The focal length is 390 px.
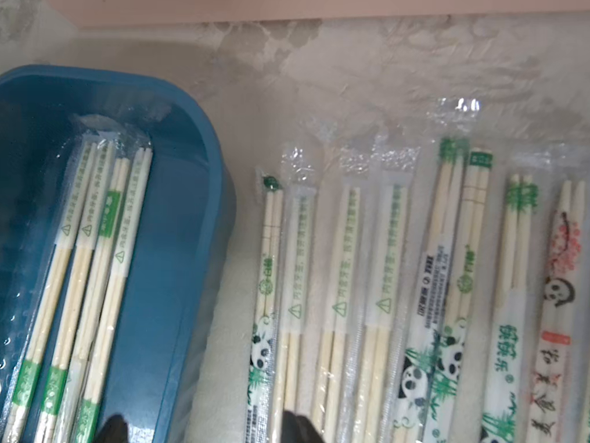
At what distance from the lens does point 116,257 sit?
226mm

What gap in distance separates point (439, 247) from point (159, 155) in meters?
0.162

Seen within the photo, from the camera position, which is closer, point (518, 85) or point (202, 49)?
point (518, 85)

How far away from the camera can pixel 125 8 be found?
0.230m

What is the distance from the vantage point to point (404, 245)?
0.694 ft

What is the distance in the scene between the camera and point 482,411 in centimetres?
19.9

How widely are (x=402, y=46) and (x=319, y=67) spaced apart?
43mm

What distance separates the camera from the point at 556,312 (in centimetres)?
19.8

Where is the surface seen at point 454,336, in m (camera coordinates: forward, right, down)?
(0.200, 0.069, 0.049)

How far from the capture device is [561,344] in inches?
7.68

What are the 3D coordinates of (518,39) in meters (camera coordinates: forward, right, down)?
(0.222, 0.104, -0.083)

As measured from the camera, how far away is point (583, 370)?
19.6 centimetres

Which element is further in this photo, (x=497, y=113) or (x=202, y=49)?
(x=202, y=49)

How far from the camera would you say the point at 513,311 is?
201 millimetres

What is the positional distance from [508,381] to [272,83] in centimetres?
17.9

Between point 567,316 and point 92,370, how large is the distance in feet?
0.784

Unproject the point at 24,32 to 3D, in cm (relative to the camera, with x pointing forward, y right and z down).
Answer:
(26.8, -21.0, -13.9)

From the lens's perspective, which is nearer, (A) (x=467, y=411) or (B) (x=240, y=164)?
(A) (x=467, y=411)

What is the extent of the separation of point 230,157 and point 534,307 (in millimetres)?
162

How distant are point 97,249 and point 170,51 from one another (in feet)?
0.423

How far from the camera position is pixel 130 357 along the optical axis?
22.2 centimetres
